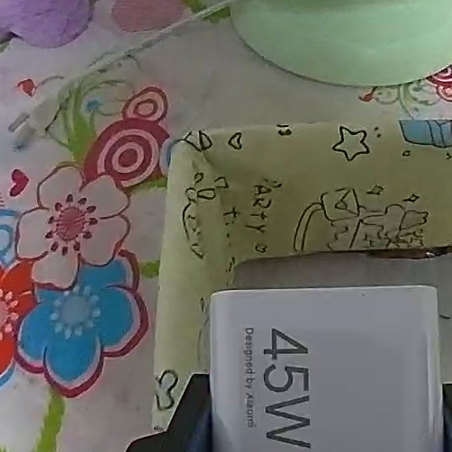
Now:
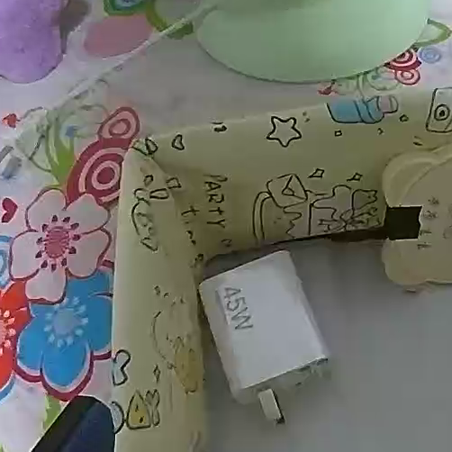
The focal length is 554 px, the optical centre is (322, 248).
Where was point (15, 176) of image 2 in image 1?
[28, 147]
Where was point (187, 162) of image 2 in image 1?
[242, 163]
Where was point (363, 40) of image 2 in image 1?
[407, 50]
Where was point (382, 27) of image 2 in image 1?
[427, 39]
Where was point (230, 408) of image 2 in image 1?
hidden
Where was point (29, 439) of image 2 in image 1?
[27, 435]
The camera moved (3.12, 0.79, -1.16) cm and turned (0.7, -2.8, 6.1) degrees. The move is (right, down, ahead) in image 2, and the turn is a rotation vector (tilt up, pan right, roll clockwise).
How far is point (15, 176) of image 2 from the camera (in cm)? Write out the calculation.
Match in image 1: (28, 147)
Lens distortion: too large to triangulate
Depth by eye ≈ 32.7 cm
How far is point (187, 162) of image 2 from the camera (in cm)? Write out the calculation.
Match in image 1: (242, 163)
Lens distortion: small
With the camera's turn undone = (242, 163) rotated by (-0.7, 2.8, -6.1) degrees = (261, 178)
Disparity in x = 261 − 187 = 74 px
Pixels from centre = 261 − 322 = -61 px
Depth = (focal length × move right − pixels from centre × move ahead) / disparity = (554 × 3.12 − (-61) × (-1.16)) / 74 = (1728.48 − 70.76) / 74 = 1657.72 / 74 = 22.4 cm
